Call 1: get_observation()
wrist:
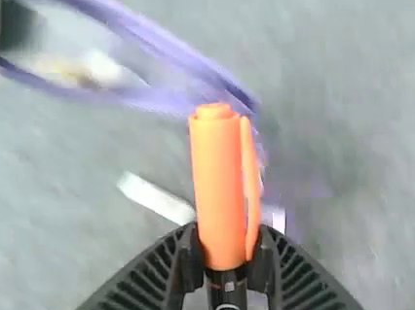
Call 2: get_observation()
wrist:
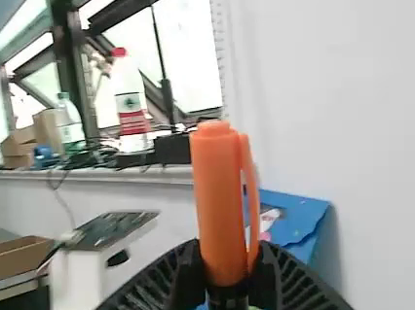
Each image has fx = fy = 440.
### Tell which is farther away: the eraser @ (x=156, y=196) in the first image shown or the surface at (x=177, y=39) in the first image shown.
surface at (x=177, y=39) in the first image shown

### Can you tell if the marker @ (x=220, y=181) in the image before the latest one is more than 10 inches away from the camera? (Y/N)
N

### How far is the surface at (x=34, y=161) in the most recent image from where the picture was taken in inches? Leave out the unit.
57.7

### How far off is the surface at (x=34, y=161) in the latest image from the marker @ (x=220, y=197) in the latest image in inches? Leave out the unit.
57.2

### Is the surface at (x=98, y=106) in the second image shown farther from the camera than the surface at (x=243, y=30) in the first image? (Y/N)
Y

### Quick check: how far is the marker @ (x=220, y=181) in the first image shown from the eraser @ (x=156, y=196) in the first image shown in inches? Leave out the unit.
10.3

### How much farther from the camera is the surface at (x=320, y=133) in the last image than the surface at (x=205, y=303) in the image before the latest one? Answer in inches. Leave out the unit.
8.7

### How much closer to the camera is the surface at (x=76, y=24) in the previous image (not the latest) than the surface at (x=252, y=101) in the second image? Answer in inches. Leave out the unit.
6.3

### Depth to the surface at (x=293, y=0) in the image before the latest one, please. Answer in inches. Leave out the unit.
17.7

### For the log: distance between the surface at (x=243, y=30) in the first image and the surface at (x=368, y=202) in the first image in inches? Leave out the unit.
8.4

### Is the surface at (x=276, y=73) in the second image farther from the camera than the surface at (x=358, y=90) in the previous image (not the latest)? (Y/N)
Y

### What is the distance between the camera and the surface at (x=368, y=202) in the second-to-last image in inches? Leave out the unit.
13.3

